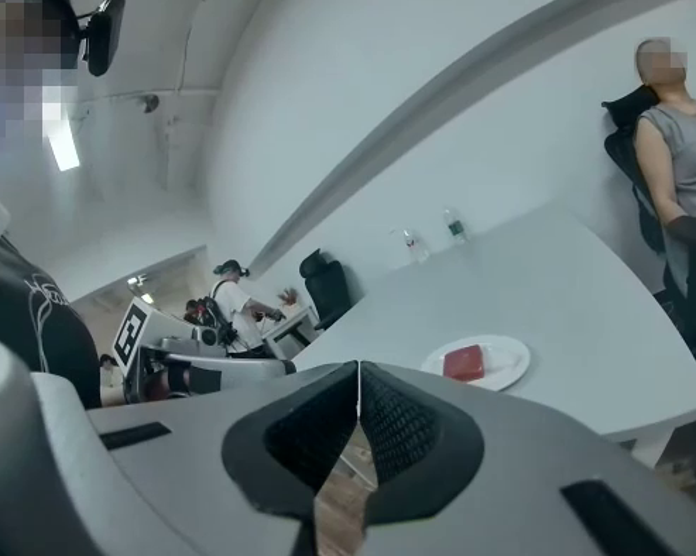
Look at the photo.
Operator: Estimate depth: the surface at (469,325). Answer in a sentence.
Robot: In this image, the depth of the surface at (469,325) is roughly 384 millimeters.
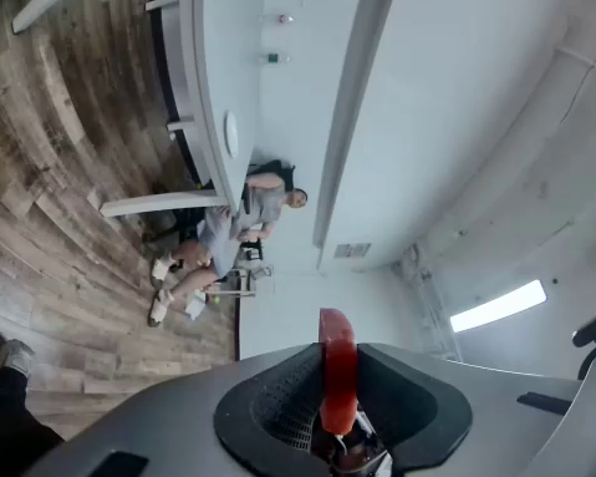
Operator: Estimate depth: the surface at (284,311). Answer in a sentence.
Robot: In this image, the depth of the surface at (284,311) is roughly 2766 millimeters.
